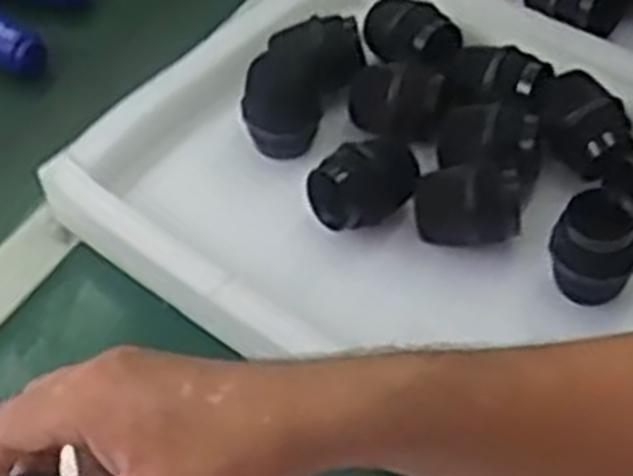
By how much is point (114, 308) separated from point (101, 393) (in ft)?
0.83

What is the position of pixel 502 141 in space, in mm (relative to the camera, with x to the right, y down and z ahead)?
(107, -55, 615)

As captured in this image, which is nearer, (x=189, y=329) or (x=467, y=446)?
(x=467, y=446)

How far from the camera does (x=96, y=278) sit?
646 millimetres

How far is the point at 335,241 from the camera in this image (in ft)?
2.04

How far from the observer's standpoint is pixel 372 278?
24.60 inches

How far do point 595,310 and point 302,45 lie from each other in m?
0.24

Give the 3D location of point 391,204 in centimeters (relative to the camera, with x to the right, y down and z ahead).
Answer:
(4.3, -1.9, 60.7)

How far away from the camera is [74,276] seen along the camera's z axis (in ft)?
2.12

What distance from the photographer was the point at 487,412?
38.8 cm

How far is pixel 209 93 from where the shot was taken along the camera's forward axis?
2.223ft

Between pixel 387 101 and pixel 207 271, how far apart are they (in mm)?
161

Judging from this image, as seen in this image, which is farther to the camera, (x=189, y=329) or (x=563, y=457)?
(x=189, y=329)

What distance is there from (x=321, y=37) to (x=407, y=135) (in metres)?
0.08

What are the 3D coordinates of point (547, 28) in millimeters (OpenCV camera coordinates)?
(151, -136, 708)

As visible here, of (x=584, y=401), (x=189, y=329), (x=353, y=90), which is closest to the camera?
(x=584, y=401)

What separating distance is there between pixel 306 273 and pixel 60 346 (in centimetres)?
14.9

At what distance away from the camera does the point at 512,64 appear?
0.66 m

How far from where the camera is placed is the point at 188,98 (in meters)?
0.67

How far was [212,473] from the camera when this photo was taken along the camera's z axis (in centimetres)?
37.2

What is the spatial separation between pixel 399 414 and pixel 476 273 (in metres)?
0.25

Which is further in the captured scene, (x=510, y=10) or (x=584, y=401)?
(x=510, y=10)

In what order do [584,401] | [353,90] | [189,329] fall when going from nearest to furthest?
[584,401], [189,329], [353,90]
